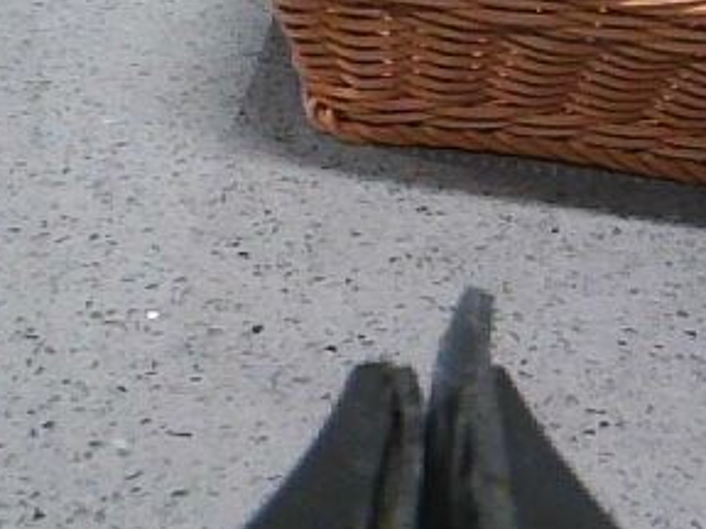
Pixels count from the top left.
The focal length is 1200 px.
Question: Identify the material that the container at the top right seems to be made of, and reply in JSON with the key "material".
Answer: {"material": "wicker"}

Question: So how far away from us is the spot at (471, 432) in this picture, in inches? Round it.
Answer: ~4 inches

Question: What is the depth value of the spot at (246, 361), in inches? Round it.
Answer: ~9 inches

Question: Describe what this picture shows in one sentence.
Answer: A dark gripper points toward a brown woven basket that sits on a light grey speckled surface.

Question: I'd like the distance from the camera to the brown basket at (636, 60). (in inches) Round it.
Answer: ~11 inches

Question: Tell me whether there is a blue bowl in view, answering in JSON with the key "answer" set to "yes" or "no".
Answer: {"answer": "no"}

